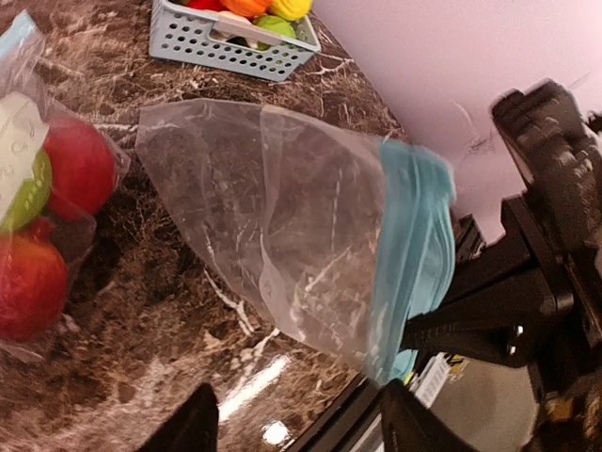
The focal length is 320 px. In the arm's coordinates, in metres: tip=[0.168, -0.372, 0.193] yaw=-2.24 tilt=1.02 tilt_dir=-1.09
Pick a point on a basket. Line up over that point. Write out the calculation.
Basket: at (181, 28)
Where the gripper would land: (176, 382)
Gap right in the picture: about -0.073 m
Gap up in the picture: about 0.328 m
Picture right, in the arm's axes = (cos(yaw), sin(yaw)) = (cos(-2.24), sin(-2.24)) = (-0.620, -0.784)
Picture up, in the arm's axes = (-sin(yaw), cos(yaw)) = (0.784, -0.620)
Move = gap right * picture right + gap up * picture up = -0.073 * (-0.620, -0.784) + 0.328 * (0.784, -0.620) = (0.302, -0.146) m
Goal = tip + move = (0.168, -0.372) + (0.302, -0.146) = (0.470, -0.518) m
Distance to move = sqrt(0.302^2 + (-0.146)^2) = 0.335 m
Lined up to begin with (within 0.02 m)? 0.335 >= 0.02, so no
